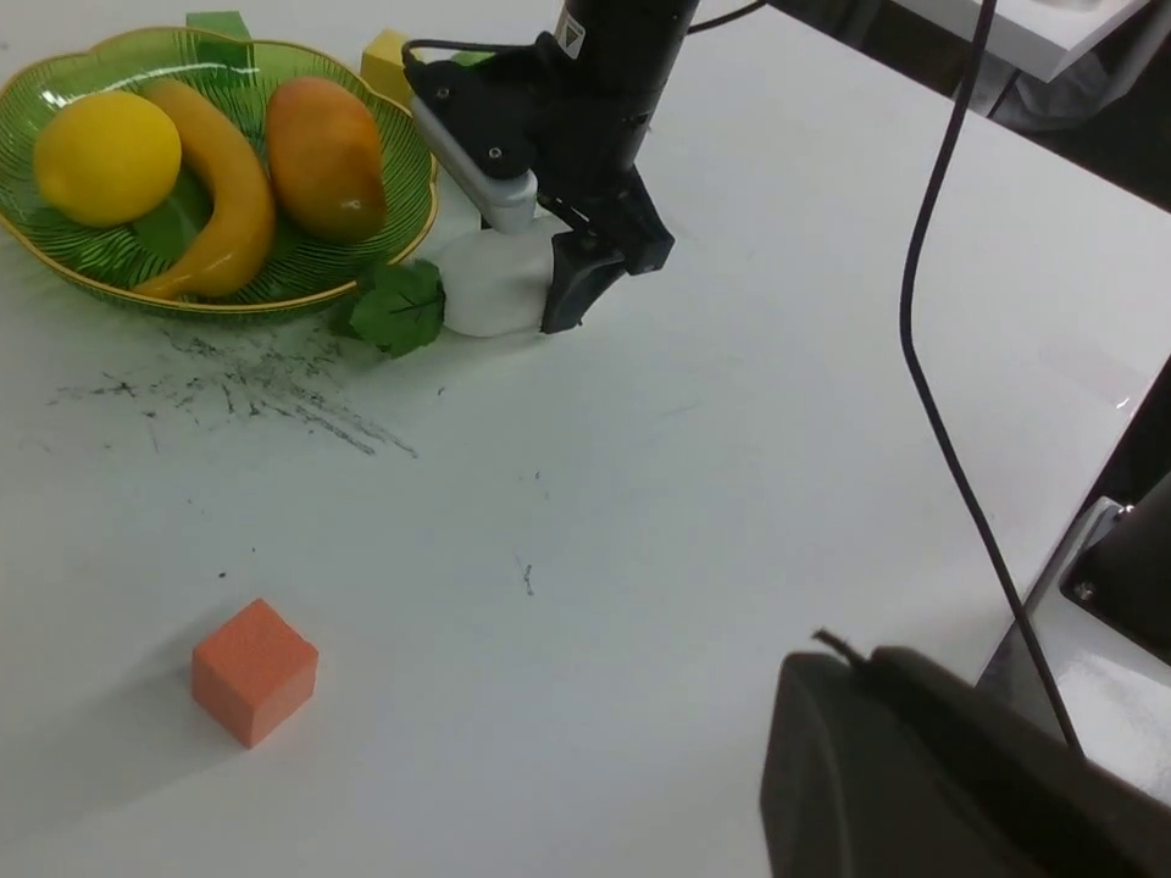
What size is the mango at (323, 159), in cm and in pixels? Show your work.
Physical size ≈ 9.3 cm
Opposite edges: (316, 77), (332, 242)
Apparent size = √((332 - 316)² + (242 - 77)²) = 166 px
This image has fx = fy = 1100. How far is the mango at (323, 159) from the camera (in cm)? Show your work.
Depth = focal length × physical size / apparent size = 1100 × 9.3 / 166 = 61.6 cm
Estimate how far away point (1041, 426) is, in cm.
60.0
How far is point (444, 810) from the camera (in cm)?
42.2
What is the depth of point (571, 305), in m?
0.553
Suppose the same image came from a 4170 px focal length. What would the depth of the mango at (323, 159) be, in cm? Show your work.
Depth = focal length × physical size / apparent size = 4170 × 9.3 / 166 = 233.6 cm
